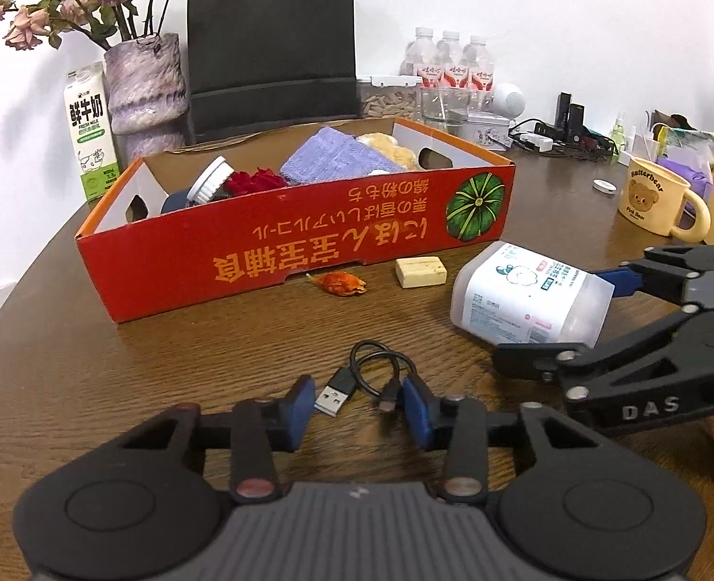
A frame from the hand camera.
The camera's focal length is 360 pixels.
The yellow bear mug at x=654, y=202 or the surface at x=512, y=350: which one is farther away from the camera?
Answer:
The yellow bear mug at x=654, y=202.
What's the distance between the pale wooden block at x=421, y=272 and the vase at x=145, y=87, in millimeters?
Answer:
Approximately 476mm.
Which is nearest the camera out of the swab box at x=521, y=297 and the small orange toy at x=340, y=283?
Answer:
The swab box.
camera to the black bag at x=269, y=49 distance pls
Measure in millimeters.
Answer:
Approximately 429mm.
